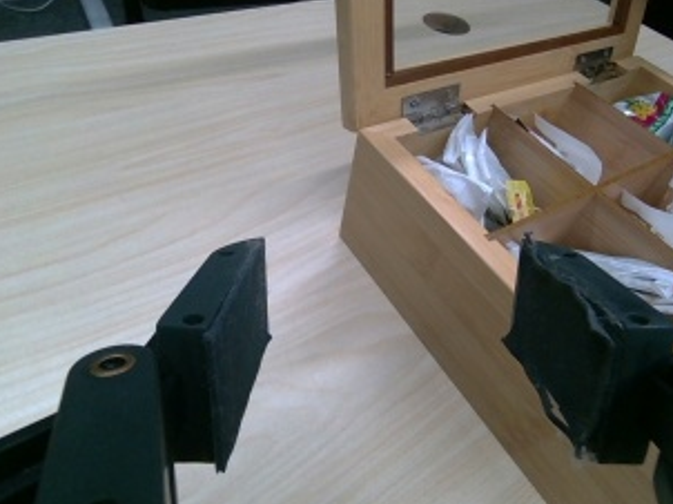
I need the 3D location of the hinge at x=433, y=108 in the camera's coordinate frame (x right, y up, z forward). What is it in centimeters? (4.1, 7.3, 24.5)
